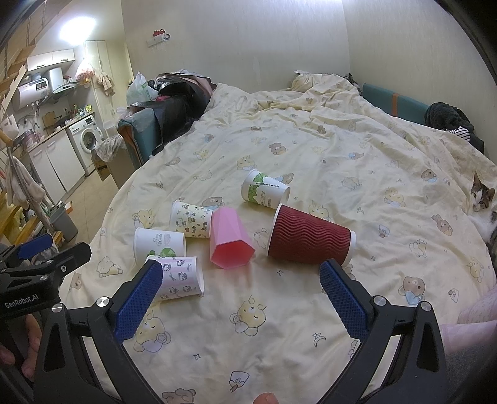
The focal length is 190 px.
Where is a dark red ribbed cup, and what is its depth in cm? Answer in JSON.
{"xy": [307, 241], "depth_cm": 25.7}
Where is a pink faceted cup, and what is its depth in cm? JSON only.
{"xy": [228, 241], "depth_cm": 26.8}
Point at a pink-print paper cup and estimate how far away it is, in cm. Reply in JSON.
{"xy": [182, 277], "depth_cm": 22.6}
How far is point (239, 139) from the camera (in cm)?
67.4
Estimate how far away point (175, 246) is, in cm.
28.5
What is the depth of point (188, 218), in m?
0.32
